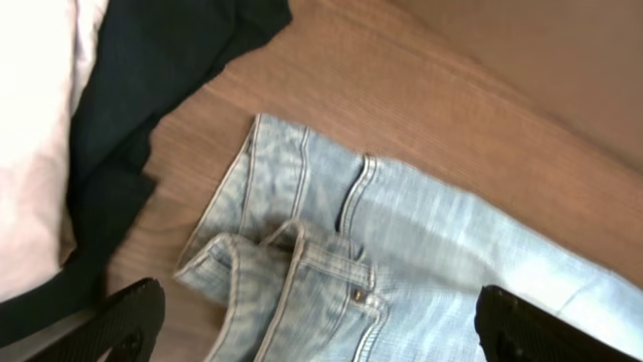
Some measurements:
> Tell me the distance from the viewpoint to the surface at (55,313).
19.3 cm.
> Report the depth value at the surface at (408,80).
30.4 cm.
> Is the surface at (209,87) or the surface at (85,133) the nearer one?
The surface at (85,133).
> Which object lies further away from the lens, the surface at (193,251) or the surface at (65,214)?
The surface at (193,251).
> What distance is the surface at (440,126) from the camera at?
30.7 cm.
